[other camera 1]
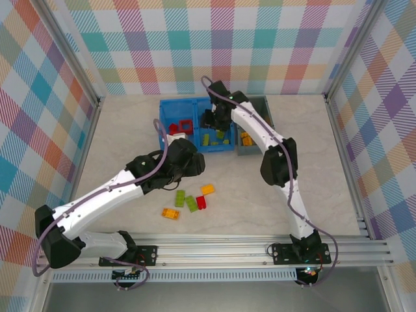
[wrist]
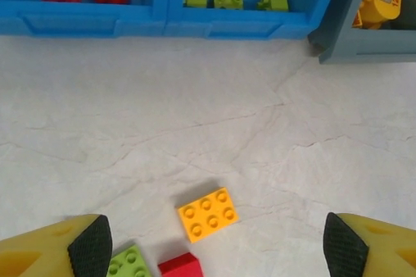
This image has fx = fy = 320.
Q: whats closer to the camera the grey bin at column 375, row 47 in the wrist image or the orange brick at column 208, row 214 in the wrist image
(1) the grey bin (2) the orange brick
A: (2) the orange brick
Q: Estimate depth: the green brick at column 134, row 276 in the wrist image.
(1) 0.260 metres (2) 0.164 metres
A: (1) 0.260 metres
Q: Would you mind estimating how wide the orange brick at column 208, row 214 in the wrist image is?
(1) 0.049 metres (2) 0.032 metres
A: (2) 0.032 metres
